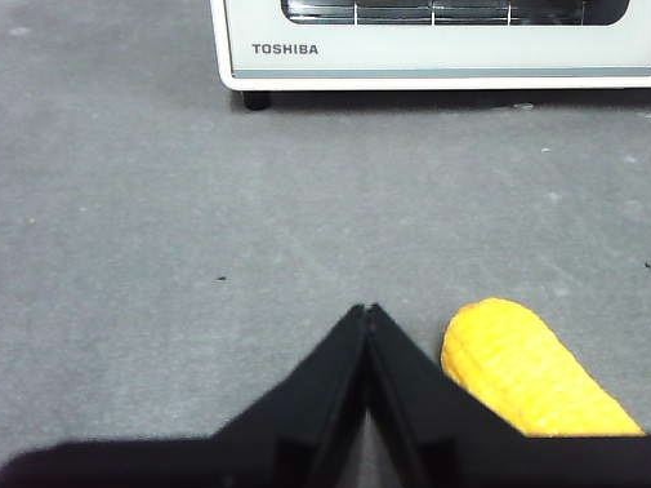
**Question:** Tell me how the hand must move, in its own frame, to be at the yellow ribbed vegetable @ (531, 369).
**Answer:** right 5.5 cm, down 5.0 cm, forward 6.1 cm

